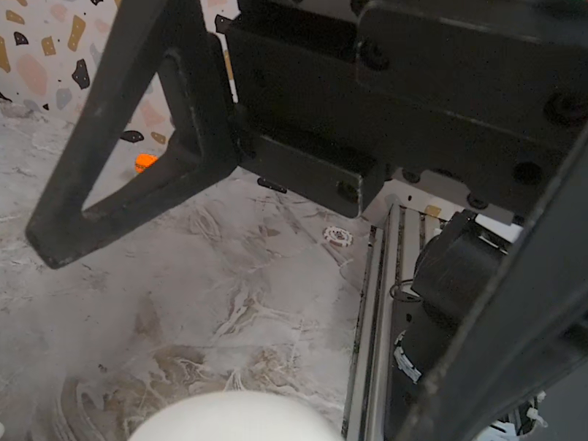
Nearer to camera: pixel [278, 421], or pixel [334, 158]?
pixel [278, 421]
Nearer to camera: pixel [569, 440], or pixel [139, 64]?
pixel [139, 64]
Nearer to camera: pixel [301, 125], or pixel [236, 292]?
pixel [301, 125]
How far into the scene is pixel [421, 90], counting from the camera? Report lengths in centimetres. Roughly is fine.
12
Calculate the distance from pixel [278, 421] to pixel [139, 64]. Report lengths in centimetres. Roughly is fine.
9
